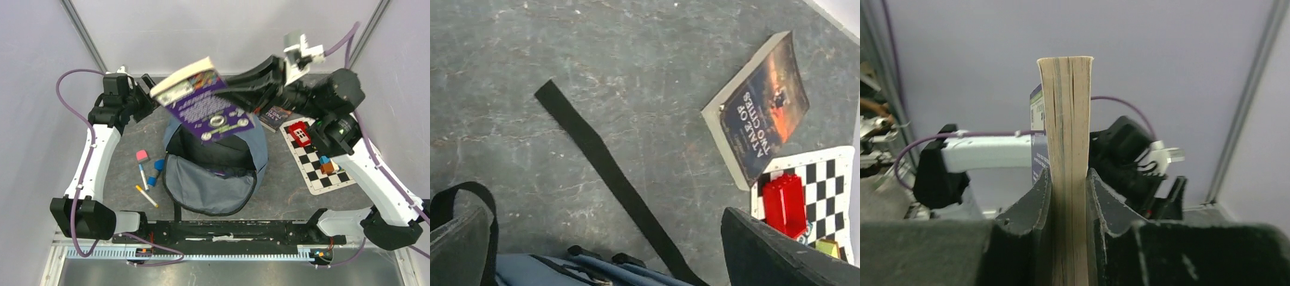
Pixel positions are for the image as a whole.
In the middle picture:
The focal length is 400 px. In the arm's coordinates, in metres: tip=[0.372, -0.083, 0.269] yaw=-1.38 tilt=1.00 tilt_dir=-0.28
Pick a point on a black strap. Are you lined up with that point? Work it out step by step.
Black strap: at (610, 175)
Going straight down, the gripper lands at: (440, 180)
Offset right in the picture ≈ 0.186 m
Offset up in the picture ≈ -0.001 m
Picture right, in the arm's axes = (cos(yaw), sin(yaw)) = (cos(-1.38), sin(-1.38)) = (0.190, -0.982)
Picture up, in the arm's axes = (-sin(yaw), cos(yaw)) = (0.982, 0.190)
Move = offset right × picture right + offset up × picture up = 0.186 × (0.190, -0.982) + (-0.001) × (0.982, 0.190) = (0.034, -0.183) m
Target = tip + move = (0.372, -0.083) + (0.034, -0.183) = (0.406, -0.266) m
Length of the move = √(0.034² + (-0.183)²) = 0.186 m
Lined up (within 0.02 m)? 0.186 ≥ 0.02, so no
